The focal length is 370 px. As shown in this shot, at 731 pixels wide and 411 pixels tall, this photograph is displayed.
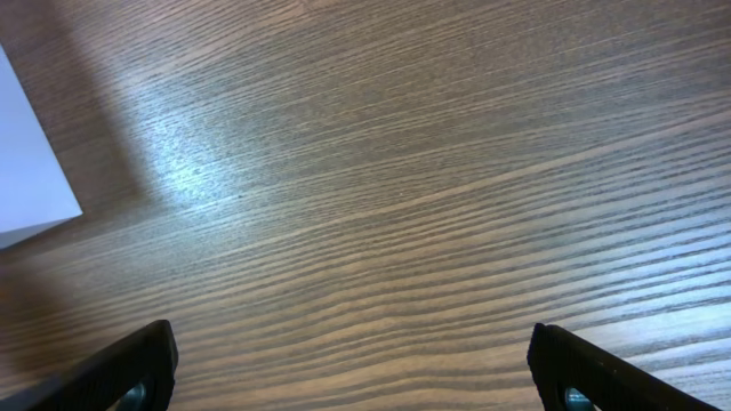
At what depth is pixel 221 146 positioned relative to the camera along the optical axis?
0.24 meters

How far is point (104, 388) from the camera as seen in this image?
0.222 ft

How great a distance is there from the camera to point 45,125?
25.8 centimetres

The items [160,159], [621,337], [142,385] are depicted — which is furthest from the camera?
[160,159]

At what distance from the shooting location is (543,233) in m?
0.22

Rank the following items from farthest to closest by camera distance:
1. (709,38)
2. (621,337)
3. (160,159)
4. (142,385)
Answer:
(160,159), (621,337), (709,38), (142,385)

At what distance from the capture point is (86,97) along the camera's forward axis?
0.820 feet

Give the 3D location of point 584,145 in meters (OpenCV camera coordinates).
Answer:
(0.125, -0.033, 0.207)

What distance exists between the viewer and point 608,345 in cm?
22.5

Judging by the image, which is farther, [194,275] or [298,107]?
[194,275]

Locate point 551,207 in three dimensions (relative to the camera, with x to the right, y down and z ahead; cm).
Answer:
(11.1, 0.2, 21.6)

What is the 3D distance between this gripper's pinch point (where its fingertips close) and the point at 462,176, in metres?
0.15

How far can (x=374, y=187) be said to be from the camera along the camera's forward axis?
23.0 centimetres

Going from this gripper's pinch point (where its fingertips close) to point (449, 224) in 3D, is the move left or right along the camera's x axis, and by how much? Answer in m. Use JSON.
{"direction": "right", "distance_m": 0.054}

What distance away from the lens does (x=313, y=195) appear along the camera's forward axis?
23.7 centimetres

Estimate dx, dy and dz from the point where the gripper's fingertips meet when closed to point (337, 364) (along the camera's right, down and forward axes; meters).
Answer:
(-0.017, 0.076, 0.161)

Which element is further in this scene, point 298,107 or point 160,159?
point 160,159

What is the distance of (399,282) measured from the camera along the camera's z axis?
0.784 ft

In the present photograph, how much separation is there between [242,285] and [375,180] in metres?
0.12

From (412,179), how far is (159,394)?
171 mm

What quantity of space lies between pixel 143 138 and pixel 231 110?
2.67 inches

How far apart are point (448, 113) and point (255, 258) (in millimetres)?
156

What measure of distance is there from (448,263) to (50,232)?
0.29m

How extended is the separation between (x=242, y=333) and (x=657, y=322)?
0.27 meters

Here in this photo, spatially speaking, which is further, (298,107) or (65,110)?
(65,110)

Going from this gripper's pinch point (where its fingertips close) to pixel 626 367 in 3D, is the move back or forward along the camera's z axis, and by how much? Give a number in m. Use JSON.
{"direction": "back", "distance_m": 0.026}

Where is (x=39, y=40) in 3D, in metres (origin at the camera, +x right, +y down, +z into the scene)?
(-0.217, -0.110, 0.248)
